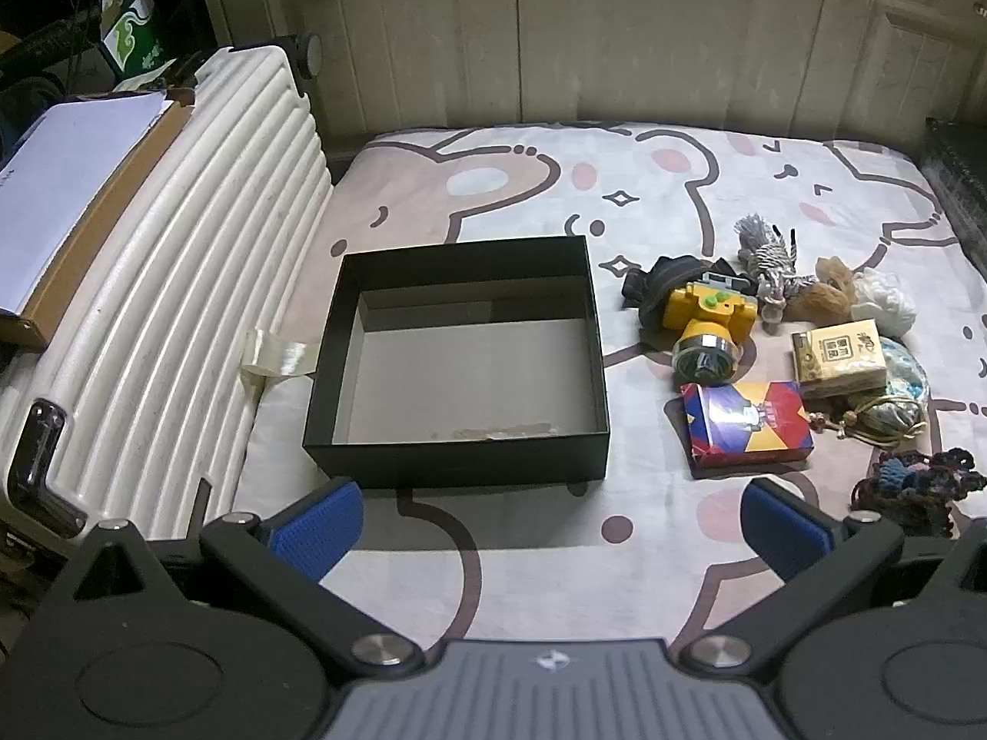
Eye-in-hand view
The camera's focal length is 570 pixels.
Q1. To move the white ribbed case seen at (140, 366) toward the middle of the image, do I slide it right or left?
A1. right

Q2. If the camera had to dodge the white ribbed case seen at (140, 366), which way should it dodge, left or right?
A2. right

